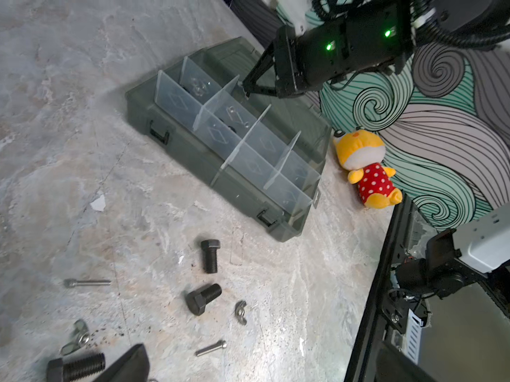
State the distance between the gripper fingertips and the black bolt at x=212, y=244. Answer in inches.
8.8 in
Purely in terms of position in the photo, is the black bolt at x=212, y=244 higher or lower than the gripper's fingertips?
higher
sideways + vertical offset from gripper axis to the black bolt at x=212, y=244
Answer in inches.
2.6 in to the left, then 3.3 in down
